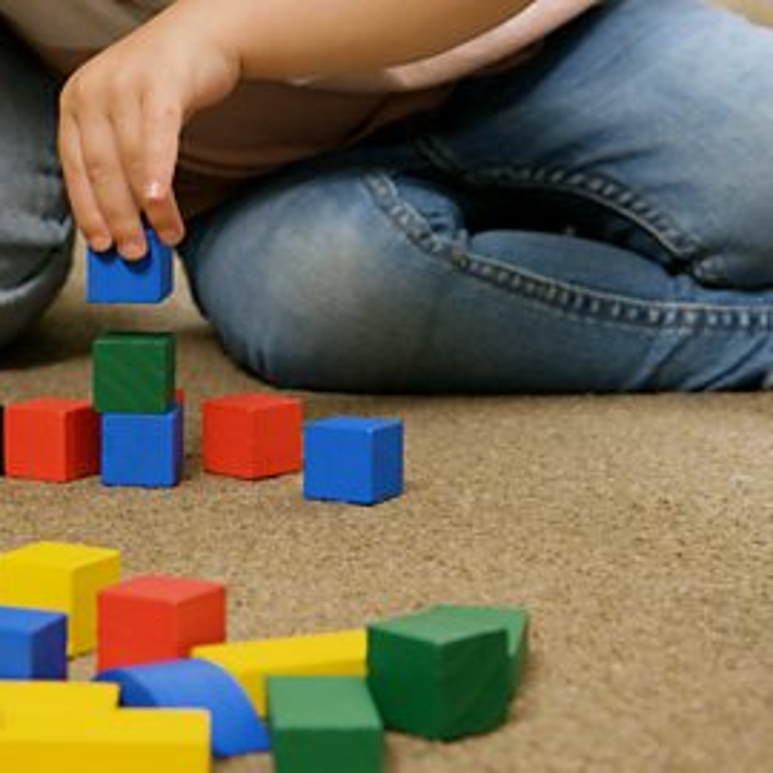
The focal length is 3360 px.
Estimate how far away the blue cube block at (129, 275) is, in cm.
132.2
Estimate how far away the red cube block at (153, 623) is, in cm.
109.0
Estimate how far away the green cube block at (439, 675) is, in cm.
105.2
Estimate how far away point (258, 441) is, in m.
1.346
